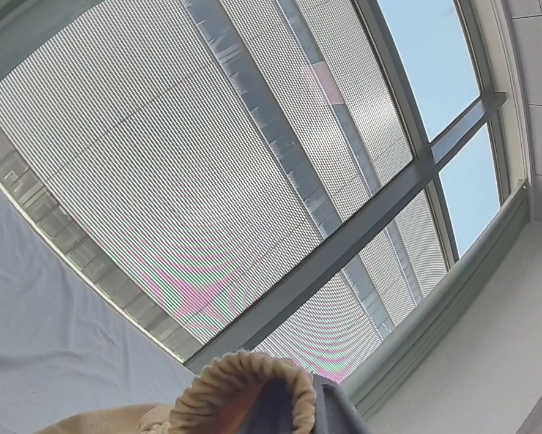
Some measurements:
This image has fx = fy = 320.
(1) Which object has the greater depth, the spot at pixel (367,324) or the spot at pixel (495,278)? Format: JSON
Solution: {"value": "spot at pixel (495,278)"}
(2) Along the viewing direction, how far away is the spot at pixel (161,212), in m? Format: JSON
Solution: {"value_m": 1.2}
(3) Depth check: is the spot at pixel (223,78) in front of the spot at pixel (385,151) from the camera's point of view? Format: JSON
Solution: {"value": true}
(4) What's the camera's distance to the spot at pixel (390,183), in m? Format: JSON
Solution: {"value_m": 1.7}
